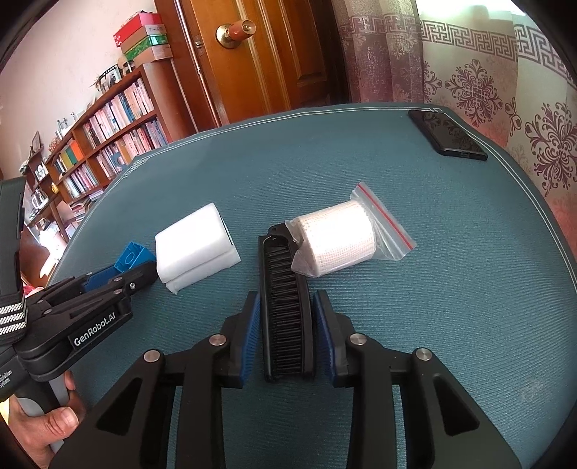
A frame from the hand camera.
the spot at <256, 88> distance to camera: 18 in
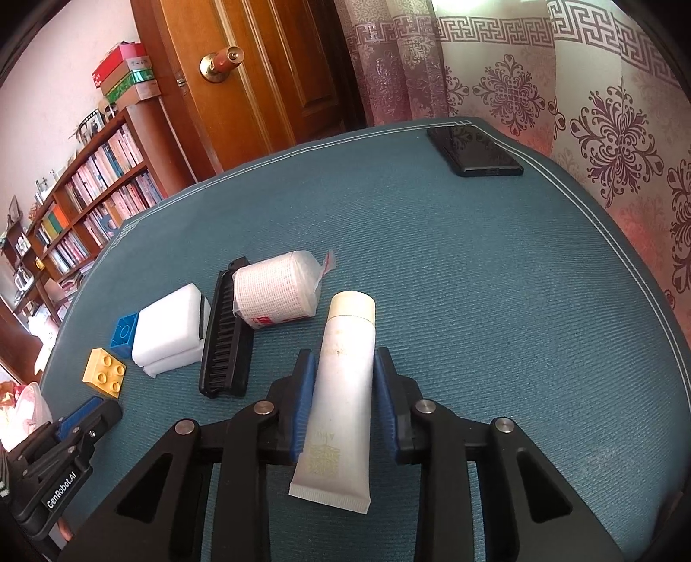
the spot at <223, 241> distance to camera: 10 in
